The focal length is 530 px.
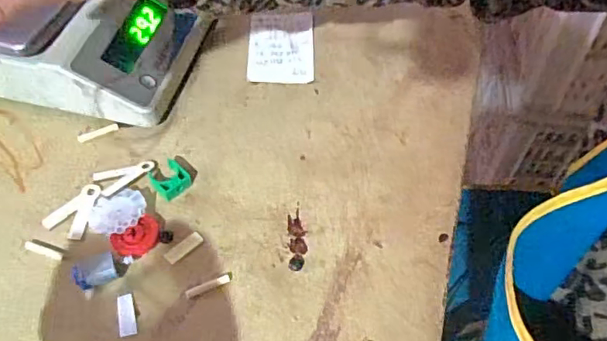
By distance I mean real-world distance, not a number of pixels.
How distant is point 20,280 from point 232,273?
0.14 meters

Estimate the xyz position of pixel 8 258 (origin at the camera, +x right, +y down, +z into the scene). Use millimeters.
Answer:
(-204, 61, 368)

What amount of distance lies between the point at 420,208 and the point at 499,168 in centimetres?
40.6

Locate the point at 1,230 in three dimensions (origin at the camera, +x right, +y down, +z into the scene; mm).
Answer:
(-214, 43, 378)

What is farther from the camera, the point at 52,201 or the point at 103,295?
the point at 52,201

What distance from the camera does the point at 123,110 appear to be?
0.41m

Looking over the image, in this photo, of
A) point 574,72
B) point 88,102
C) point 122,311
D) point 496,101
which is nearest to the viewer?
point 122,311

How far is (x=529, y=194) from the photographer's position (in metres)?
0.53

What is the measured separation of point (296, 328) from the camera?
343 millimetres

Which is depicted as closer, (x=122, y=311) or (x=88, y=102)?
(x=122, y=311)

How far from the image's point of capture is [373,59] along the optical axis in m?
0.49

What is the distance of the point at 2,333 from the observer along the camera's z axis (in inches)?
13.38

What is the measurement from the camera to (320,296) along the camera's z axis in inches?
14.03

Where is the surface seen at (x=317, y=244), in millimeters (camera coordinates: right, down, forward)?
(10, 53, 379)

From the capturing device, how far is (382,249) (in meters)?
0.38

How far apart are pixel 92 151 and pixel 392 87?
258mm

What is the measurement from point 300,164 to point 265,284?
10.4 cm

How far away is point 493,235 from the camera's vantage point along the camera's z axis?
19.94 inches

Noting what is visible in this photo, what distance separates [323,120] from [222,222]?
123 mm

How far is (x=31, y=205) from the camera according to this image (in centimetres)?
39.0

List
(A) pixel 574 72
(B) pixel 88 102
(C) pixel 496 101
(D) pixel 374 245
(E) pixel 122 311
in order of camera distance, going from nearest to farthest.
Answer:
(E) pixel 122 311 < (D) pixel 374 245 < (B) pixel 88 102 < (A) pixel 574 72 < (C) pixel 496 101

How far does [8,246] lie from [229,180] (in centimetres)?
16.0

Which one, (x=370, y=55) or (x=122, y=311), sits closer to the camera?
(x=122, y=311)
